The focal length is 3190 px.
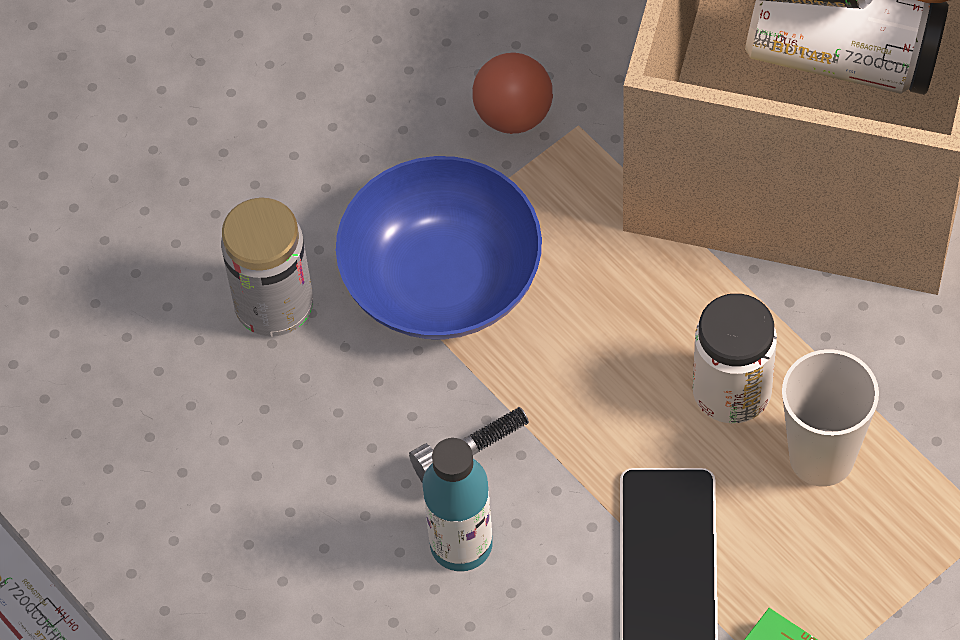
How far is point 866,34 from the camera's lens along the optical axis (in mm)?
2540

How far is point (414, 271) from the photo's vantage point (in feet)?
8.502

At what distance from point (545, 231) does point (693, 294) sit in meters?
0.134

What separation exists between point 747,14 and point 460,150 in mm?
274

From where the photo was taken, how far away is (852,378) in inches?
95.94

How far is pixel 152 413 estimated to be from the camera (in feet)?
8.345

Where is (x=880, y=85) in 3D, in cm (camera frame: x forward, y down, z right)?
(256.8, -18.9, 32.2)

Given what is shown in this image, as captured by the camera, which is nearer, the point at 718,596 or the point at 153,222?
the point at 718,596

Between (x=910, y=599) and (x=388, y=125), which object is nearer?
(x=910, y=599)

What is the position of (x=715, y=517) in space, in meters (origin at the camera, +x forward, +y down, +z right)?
(2.474, 0.153, 0.182)

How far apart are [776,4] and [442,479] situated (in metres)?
0.492

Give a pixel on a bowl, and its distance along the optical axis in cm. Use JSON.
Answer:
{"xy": [439, 247], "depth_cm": 260.1}

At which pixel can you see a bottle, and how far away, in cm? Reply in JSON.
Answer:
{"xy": [457, 507], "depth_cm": 237.1}

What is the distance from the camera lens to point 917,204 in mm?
2455

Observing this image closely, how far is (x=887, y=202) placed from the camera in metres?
2.464

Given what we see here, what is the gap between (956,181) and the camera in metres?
2.412

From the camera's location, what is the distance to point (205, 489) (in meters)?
2.510

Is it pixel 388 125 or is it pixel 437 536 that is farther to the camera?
pixel 388 125

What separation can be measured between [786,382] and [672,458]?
0.141 metres
